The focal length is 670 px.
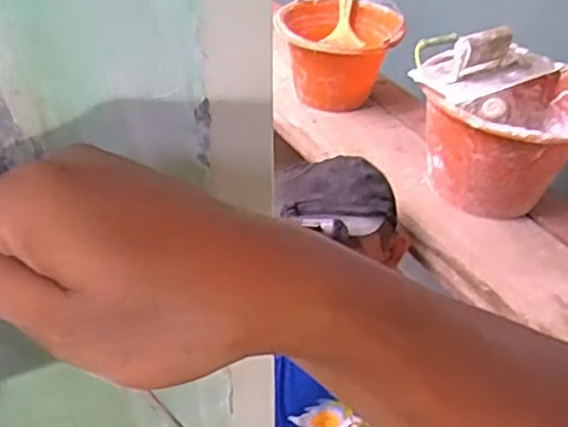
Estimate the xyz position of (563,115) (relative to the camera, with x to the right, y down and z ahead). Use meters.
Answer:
(0.465, -0.164, 1.136)

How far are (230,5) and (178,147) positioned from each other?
6.6cm

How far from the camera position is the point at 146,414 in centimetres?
39.5

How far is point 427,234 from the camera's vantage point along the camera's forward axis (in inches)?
43.45

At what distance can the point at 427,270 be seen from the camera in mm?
1098

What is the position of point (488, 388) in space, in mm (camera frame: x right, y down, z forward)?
(78, 67, 261)

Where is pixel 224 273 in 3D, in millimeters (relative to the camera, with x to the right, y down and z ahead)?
(-19, 18, 207)

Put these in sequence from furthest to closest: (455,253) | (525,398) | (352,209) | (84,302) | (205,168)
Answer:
(455,253), (352,209), (205,168), (525,398), (84,302)

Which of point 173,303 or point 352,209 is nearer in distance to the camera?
point 173,303

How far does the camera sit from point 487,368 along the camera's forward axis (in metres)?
0.265

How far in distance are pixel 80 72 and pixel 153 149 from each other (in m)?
0.049

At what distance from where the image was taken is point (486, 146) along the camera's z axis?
1020mm

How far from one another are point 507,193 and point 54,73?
37.19 inches

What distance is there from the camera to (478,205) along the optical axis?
1.102 meters

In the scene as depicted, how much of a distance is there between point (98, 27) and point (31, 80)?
3.2cm

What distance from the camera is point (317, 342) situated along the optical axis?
0.225 metres

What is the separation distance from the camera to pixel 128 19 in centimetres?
24.2

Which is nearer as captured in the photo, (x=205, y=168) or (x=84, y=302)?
(x=84, y=302)

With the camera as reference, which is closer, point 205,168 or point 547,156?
point 205,168

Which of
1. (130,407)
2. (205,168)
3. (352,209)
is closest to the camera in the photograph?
(205,168)

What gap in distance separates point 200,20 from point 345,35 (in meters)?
1.206

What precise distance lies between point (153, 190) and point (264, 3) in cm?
9.2

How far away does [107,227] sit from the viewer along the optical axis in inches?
7.94
